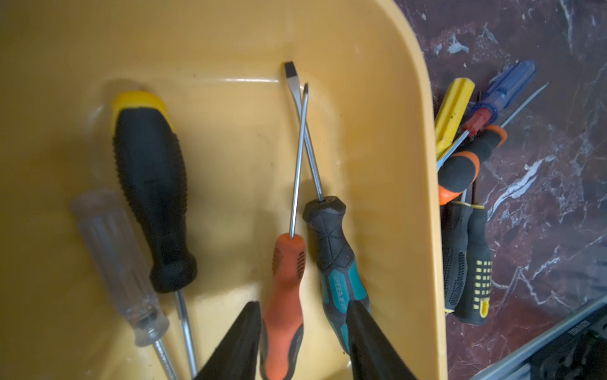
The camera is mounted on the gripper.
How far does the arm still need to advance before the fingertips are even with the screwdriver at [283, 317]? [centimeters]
About 1.0 cm.
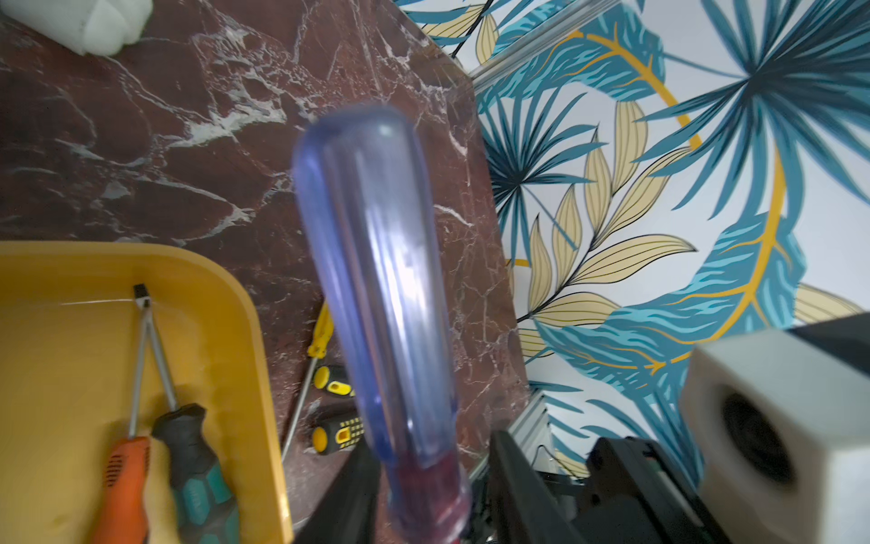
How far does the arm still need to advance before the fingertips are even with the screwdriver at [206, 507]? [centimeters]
About 4.0 cm.
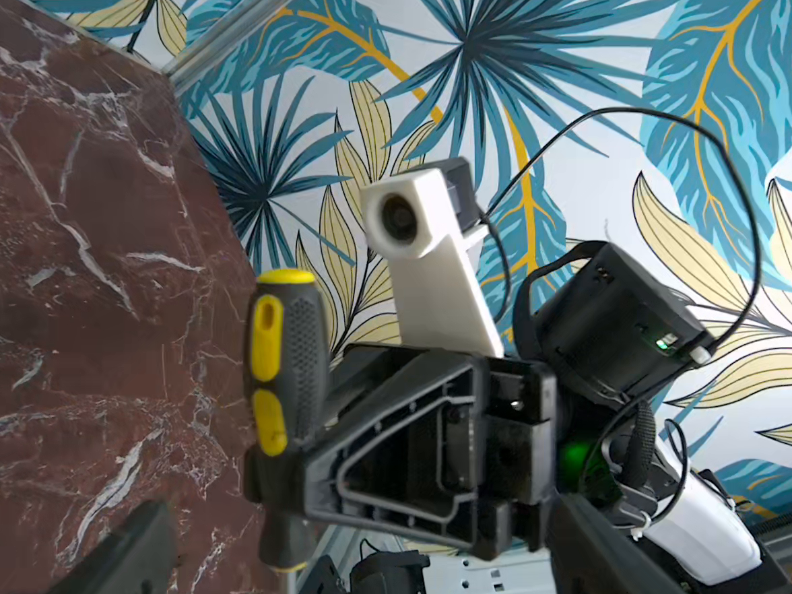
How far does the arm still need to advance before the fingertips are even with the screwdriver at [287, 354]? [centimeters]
About 4.1 cm.
